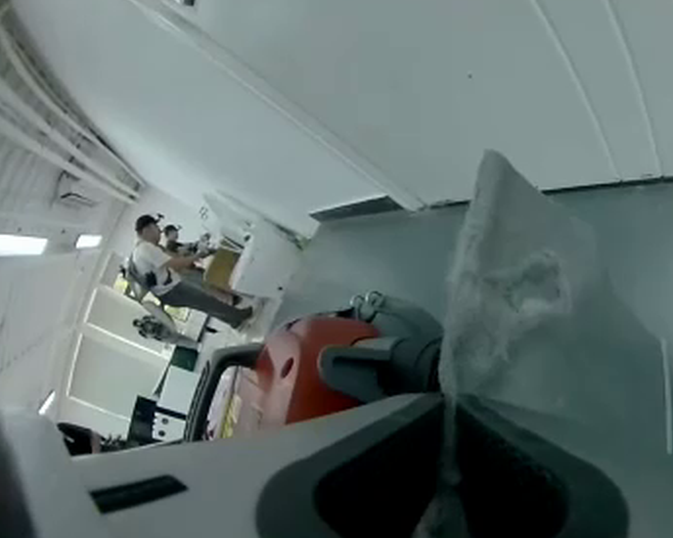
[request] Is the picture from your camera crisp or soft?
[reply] The picture is rather soft and blurry, with little fine detail.
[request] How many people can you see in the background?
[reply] Two people
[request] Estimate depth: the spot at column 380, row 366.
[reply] 0.168 meters
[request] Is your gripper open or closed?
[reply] It is closed, with its fingers pinched together around a thin, pale item.
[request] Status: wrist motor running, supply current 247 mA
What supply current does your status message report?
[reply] 247 mA
